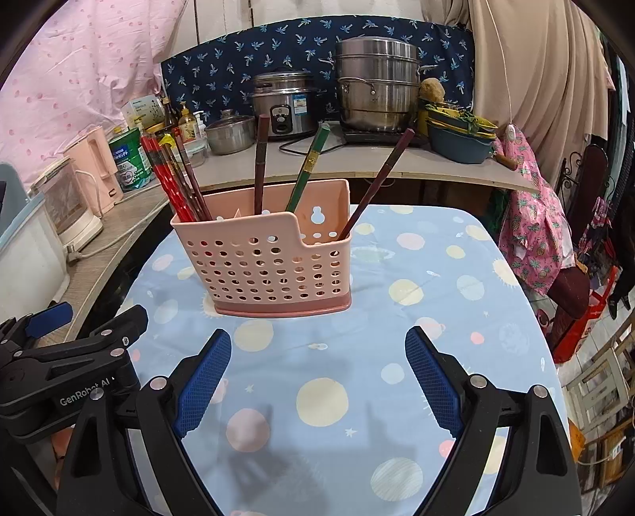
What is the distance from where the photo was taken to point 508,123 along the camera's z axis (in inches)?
27.96

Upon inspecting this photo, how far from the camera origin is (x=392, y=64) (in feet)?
1.645

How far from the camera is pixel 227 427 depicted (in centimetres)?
20.1

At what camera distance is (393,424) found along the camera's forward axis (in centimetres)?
19.5

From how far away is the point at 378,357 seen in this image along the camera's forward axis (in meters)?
0.251

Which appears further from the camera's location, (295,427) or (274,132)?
(274,132)

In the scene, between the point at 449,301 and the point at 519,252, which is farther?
the point at 519,252

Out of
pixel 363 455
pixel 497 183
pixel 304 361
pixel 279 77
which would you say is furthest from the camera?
pixel 279 77

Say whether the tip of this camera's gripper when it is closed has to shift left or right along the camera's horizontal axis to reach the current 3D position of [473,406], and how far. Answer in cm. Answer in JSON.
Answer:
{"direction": "right", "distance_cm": 4.7}

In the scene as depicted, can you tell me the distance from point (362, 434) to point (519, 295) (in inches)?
11.99

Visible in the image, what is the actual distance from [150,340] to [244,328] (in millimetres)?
152

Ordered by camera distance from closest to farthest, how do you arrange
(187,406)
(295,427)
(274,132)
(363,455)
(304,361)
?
1. (187,406)
2. (363,455)
3. (295,427)
4. (304,361)
5. (274,132)

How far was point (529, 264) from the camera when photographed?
67.6cm

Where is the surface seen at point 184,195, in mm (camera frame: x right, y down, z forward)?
(-153, -81, 241)

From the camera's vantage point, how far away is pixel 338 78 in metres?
0.600

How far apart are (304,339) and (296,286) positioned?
63mm

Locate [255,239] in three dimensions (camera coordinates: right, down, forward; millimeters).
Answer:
(-60, -26, 226)

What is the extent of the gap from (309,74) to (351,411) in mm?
940

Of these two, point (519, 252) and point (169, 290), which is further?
point (519, 252)

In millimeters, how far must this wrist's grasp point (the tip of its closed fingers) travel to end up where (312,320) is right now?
169

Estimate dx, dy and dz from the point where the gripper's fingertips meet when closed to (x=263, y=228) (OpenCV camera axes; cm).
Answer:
(-5.1, -7.1, 8.7)

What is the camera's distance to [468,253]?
35.9 cm

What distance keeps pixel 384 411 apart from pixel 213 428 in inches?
6.97

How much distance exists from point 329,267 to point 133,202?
1.902 ft

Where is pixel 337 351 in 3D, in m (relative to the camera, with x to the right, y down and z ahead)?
(0.020, 0.094, 0.262)

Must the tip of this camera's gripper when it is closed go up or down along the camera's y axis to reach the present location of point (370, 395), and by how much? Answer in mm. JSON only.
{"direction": "down", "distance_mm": 93}

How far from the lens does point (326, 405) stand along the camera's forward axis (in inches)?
8.57
